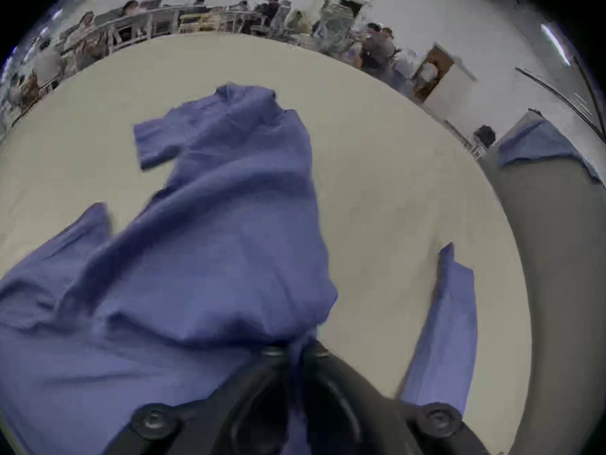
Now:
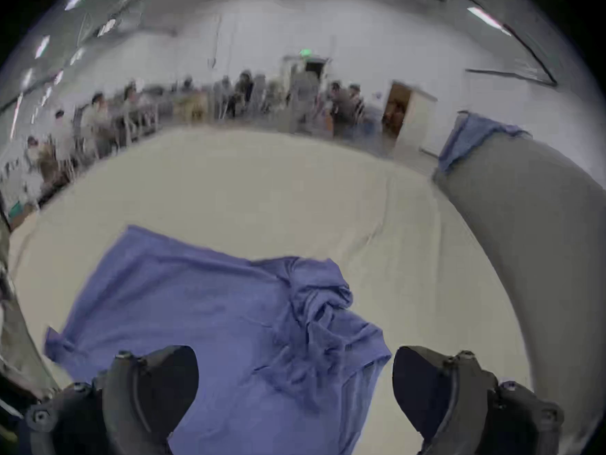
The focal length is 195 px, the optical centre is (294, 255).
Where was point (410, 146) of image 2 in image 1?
[434, 113]
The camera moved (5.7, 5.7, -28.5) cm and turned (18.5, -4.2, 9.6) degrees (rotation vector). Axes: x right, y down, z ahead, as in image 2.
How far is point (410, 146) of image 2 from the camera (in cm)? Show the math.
Same point in image 1: (434, 113)
Lens distortion: too large to triangulate
Estimated depth ≈ 539.4 cm
